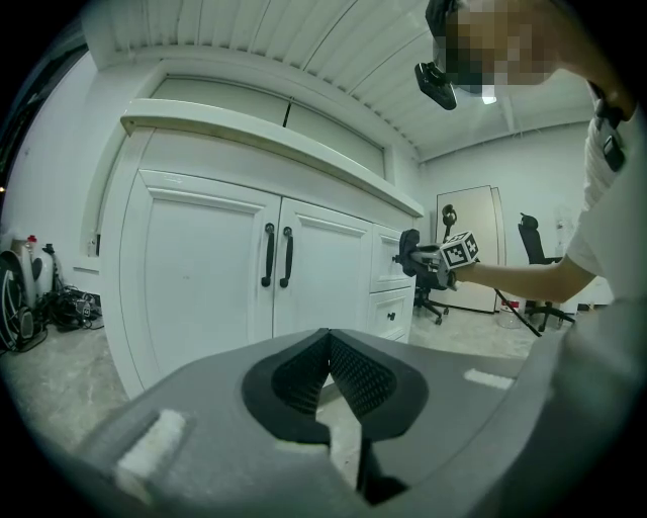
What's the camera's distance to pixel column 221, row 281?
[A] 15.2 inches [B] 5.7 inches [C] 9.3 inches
C

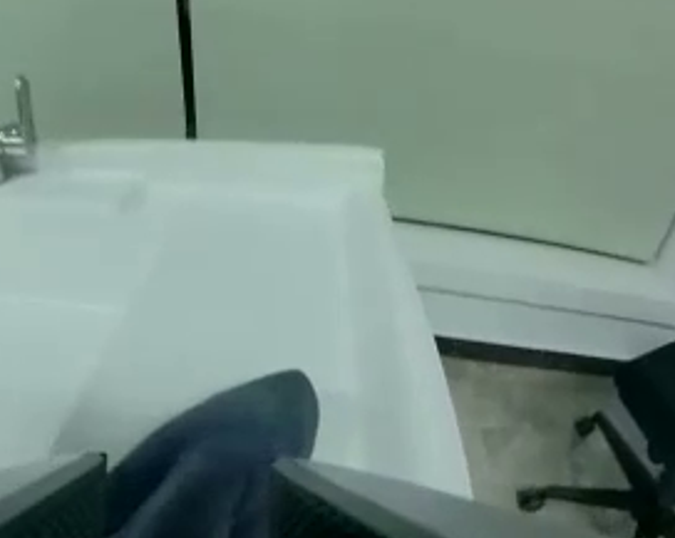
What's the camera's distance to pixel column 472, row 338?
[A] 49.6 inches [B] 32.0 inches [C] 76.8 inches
A

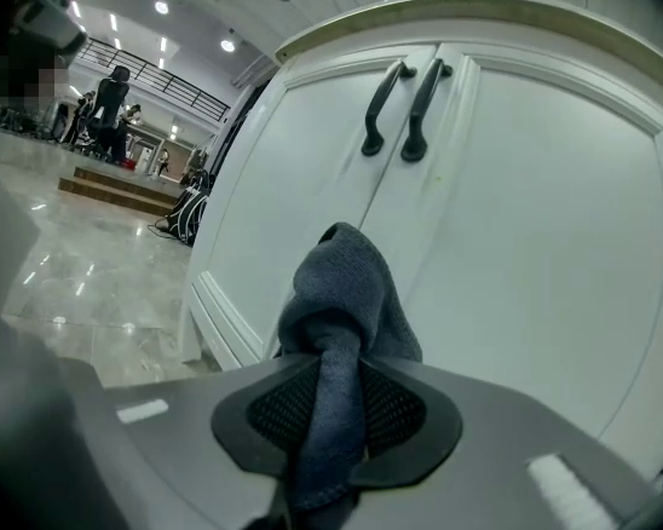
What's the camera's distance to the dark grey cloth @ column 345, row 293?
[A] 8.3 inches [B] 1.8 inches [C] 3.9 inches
C

